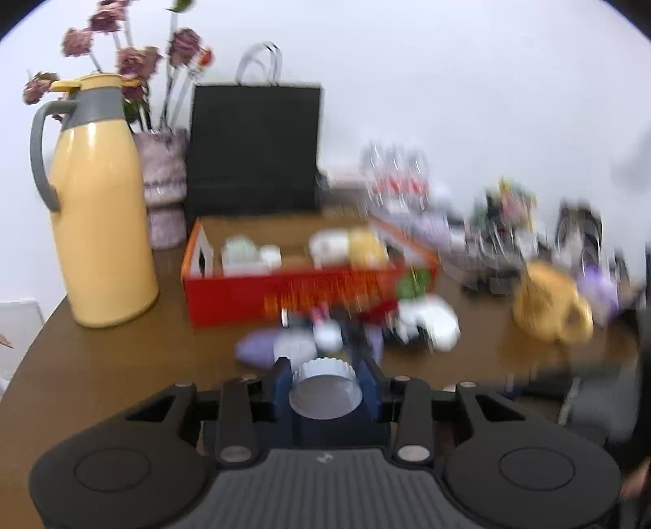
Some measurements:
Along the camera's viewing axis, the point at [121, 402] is 22.1 cm out.
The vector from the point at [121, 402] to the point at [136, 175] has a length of 26.2 cm.
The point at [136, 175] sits 29.9 cm from the camera.
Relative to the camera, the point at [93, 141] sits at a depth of 22.7 cm.
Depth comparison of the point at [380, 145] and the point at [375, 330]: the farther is the point at [380, 145].
